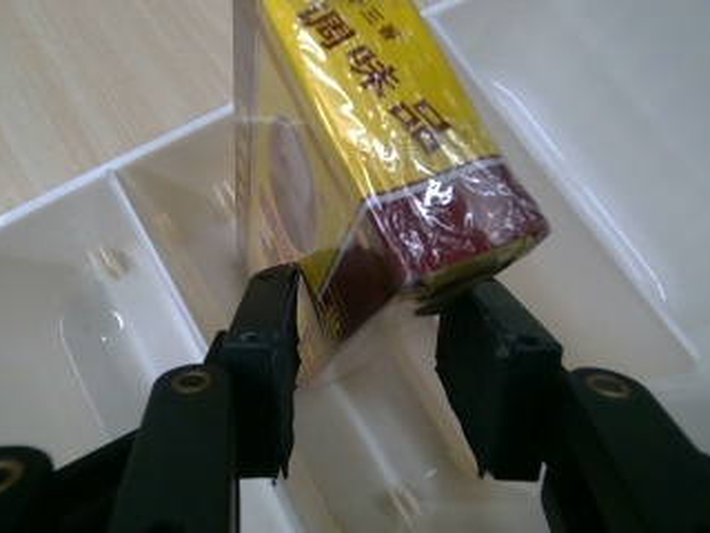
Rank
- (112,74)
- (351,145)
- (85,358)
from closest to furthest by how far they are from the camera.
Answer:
(351,145)
(85,358)
(112,74)

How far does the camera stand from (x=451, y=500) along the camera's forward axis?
0.170 meters

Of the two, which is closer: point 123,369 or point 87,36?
point 123,369

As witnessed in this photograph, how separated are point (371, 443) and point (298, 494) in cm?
3.1

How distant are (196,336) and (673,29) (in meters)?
0.181

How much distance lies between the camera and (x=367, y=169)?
0.065m

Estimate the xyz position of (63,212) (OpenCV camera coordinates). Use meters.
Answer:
(-0.089, -0.017, 0.140)

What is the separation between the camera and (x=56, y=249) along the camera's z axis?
153mm

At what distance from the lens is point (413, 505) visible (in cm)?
16.8

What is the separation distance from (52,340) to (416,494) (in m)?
0.140

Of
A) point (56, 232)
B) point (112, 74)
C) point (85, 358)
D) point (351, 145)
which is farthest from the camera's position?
point (112, 74)

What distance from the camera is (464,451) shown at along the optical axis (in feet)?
0.572

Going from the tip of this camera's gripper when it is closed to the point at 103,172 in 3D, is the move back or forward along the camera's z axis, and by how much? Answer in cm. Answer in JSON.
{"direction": "forward", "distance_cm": 2.4}

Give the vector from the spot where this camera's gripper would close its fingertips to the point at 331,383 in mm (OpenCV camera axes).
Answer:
(-9, 36, 62)

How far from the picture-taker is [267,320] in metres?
0.078

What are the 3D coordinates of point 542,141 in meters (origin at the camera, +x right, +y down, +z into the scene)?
(0.079, -0.053, 0.209)

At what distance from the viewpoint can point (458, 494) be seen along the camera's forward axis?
0.171m

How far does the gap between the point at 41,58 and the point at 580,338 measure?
0.840ft

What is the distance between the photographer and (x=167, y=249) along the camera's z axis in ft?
0.589

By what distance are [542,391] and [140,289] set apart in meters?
0.151

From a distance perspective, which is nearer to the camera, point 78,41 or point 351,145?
point 351,145

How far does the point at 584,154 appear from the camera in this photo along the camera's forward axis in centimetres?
20.6

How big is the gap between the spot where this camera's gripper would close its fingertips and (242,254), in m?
0.074

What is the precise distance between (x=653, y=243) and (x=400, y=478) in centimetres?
13.6

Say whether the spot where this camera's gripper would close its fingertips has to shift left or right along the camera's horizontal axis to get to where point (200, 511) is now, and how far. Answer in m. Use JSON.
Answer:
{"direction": "left", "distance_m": 0.016}

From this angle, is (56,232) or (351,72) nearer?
(351,72)

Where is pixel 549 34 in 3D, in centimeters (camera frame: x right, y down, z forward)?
(7.2, -8.7, 18.5)
